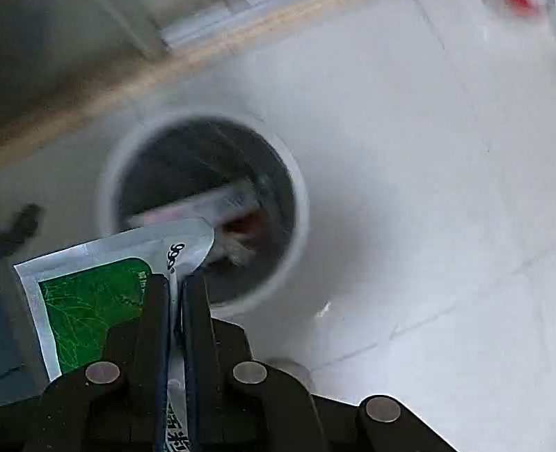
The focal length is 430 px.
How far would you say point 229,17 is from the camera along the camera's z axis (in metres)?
0.71

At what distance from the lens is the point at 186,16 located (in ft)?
2.29

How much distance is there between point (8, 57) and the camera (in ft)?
1.68

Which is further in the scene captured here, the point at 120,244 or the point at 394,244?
the point at 394,244

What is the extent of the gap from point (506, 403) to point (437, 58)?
0.68m

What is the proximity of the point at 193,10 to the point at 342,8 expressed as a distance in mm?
278

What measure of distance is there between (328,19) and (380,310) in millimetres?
525

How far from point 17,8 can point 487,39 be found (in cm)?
81.8

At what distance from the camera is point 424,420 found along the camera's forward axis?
0.74m

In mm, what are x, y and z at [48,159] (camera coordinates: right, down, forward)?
(-438, -123, 732)

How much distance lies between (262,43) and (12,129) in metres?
0.52

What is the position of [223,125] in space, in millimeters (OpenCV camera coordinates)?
(-64, -120, 503)

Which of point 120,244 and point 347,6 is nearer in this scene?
point 120,244

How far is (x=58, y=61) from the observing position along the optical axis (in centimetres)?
60.0

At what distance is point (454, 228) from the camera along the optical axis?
28.80 inches

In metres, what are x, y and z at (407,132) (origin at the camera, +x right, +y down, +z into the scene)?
(0.235, -0.156, 0.727)

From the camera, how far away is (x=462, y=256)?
0.73 m

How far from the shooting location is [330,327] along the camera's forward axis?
2.418 feet

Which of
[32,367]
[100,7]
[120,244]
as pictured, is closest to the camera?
[120,244]

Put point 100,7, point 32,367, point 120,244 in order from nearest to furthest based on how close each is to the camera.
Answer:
point 120,244, point 100,7, point 32,367

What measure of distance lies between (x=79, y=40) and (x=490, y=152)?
743 mm

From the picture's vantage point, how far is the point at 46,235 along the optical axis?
0.73 meters
